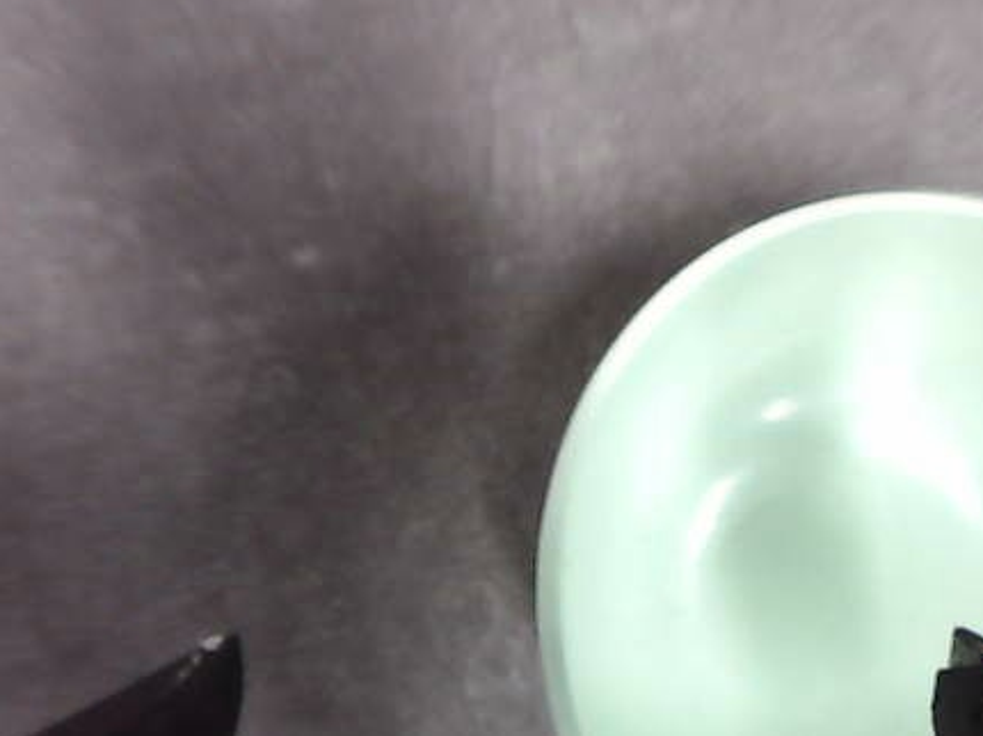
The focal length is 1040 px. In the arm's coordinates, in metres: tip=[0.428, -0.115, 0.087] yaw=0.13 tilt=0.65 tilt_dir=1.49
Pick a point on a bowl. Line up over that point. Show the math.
Bowl: pixel (922, 595)
Where the gripper would land: (574, 678)
Offset right in the image ≈ 0.079 m
Offset up in the image ≈ 0.021 m
Image right, in the arm's axes = (cos(yaw), sin(yaw)) = (cos(0.13), sin(0.13)) = (0.992, 0.130)
Image up, in the arm's axes = (-sin(yaw), cos(yaw)) = (-0.130, 0.992)
Move = offset right * image right + offset up * image up = 0.079 * (0.992, 0.130) + 0.021 * (-0.130, 0.992) = (0.076, 0.031) m
New position = tip + move = (0.428, -0.115) + (0.076, 0.031) = (0.504, -0.084) m
Length of the move = sqrt(0.076^2 + 0.031^2) = 0.082 m
Lined up already (within 0.02 m)? 0.082 >= 0.02, so no
